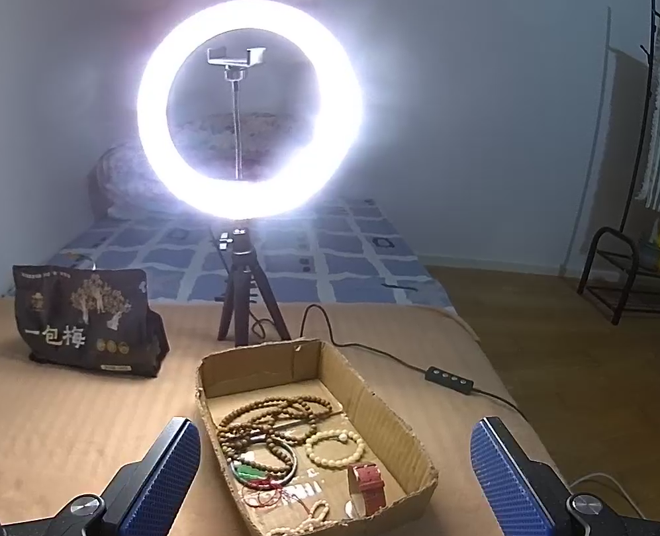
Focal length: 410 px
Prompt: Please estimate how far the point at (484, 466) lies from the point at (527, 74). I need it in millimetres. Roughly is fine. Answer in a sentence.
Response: The segment joining the point at (484, 466) and the point at (527, 74) has a length of 1991 millimeters.

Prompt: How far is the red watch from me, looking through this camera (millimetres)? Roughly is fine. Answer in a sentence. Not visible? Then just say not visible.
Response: The z-distance from the camera to the red watch is 298 millimeters.

